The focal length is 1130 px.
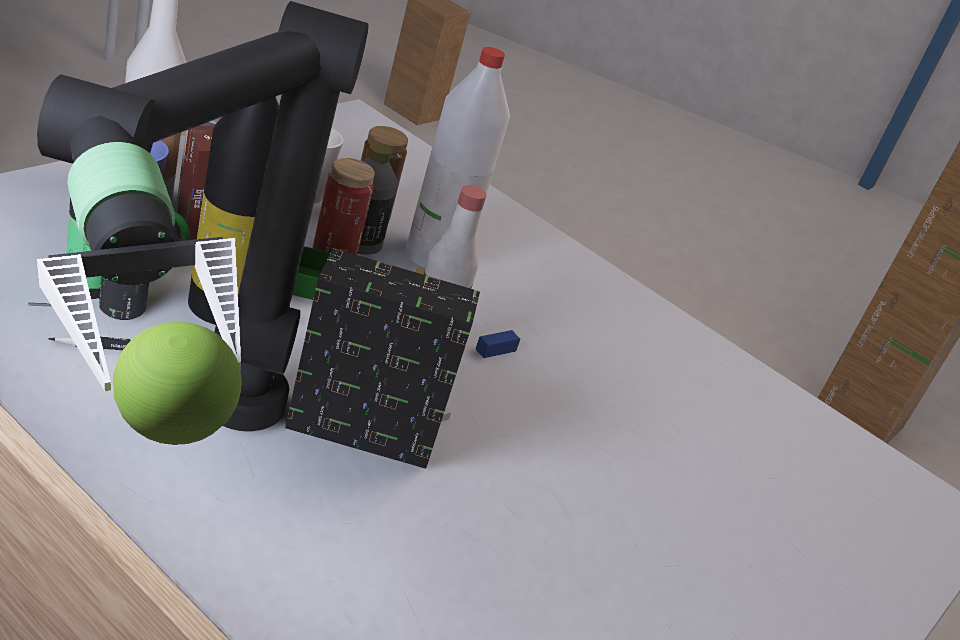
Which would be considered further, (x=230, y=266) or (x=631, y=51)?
(x=631, y=51)

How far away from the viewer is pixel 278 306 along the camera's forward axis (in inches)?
45.61

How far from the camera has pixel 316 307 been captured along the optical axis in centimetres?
114.2

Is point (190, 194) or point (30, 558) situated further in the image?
point (190, 194)

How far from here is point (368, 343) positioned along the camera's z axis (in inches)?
45.60

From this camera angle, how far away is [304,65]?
41.31 inches

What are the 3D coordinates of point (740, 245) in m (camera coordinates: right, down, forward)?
(0.803, -0.230, 3.496)

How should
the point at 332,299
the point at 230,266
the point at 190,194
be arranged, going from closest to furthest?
the point at 230,266 < the point at 332,299 < the point at 190,194

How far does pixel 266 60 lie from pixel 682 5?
3388 mm

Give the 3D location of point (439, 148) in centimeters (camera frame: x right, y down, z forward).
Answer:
(-5.3, -22.5, 149.1)

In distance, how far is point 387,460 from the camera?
1234mm

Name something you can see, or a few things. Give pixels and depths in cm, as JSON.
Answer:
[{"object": "bottle", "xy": [461, 151], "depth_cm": 147.3}, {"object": "block", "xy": [497, 344], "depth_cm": 143.4}]

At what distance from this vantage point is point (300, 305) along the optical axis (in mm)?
1425

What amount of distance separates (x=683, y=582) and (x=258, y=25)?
3149mm

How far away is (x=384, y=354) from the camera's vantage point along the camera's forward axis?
116.3 centimetres

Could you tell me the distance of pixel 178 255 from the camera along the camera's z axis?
84.7 cm

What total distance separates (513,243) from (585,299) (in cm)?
15.3

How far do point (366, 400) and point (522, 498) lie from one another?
8.05 inches
